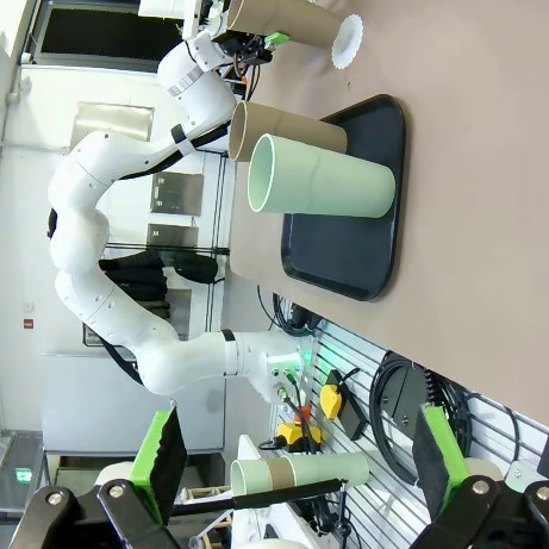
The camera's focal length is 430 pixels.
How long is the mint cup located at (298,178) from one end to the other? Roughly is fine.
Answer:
0.17 m
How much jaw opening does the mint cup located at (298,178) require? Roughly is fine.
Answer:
0.07 m
